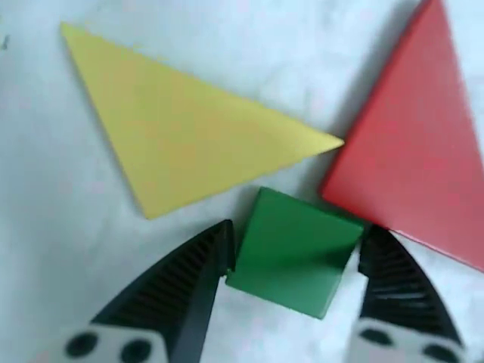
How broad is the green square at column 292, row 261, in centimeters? Best guess: 3.5 centimeters.
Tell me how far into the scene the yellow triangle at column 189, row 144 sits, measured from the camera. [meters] 0.122 meters or so.
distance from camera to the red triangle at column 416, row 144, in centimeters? 11.4 centimeters.
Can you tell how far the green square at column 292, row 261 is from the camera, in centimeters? Around 11.8 centimeters.
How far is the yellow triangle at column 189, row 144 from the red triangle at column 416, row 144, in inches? Somewhere around 3.0 inches.
